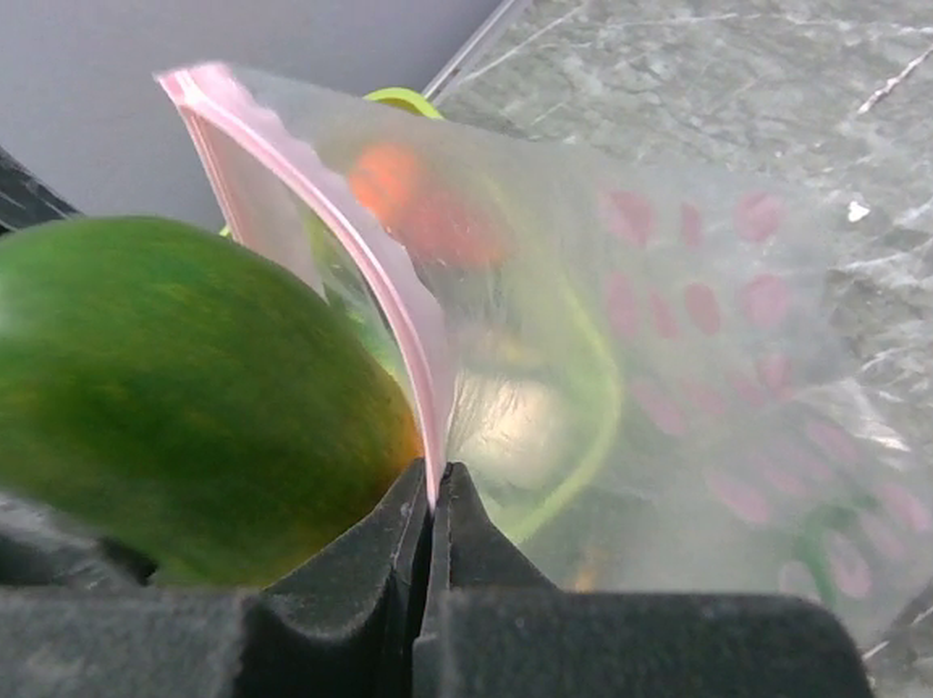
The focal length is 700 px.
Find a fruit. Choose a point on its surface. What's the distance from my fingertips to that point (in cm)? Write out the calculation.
Where the fingertips would meet: pixel (438, 472), depth ≈ 14.9 cm
Fruit: pixel (139, 388), depth ≈ 11.5 cm
Ahead = object depth - fingertip depth = 11.5 - 14.9 = -3.4 cm
Right of the fingertips ≈ -4.8 cm
Down from the fingertips ≈ -1.8 cm
Distance = √(ahead² + right² + down²) = √((-3.4)² + (-4.8)² + (-1.8)²) = 6.2 cm
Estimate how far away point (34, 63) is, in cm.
48.3
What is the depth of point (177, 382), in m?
0.118
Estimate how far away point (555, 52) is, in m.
0.551
